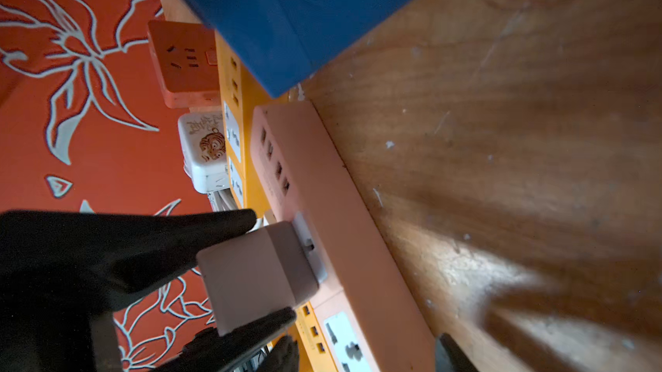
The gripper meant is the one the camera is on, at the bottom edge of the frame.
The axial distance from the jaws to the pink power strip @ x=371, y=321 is 0.015 metres.
